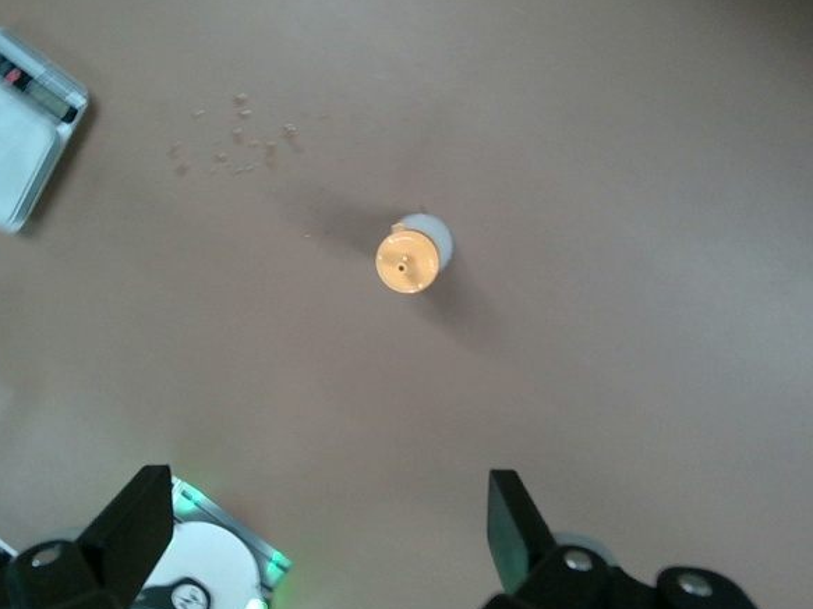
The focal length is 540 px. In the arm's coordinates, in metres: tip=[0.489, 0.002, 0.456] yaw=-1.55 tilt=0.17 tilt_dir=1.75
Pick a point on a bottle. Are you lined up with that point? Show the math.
Bottle: pixel (409, 254)
Where the gripper would land: (423, 279)
Error right in the image: about -0.003 m
Error up in the image: about 0.043 m
Image right, in the arm's axes = (cos(yaw), sin(yaw)) = (cos(-1.55), sin(-1.55)) = (0.021, -1.000)
Image up, in the arm's axes = (-sin(yaw), cos(yaw)) = (1.000, 0.021)
Move = error right * image right + error up * image up = -0.003 * (0.021, -1.000) + 0.043 * (1.000, 0.021) = (0.043, 0.004) m
Goal = tip + move = (0.489, 0.002) + (0.043, 0.004) = (0.532, 0.006) m
Length of the move = sqrt(0.043^2 + 0.004^2) = 0.043 m
Lined up (within 0.02 m)? 0.043 >= 0.02, so no
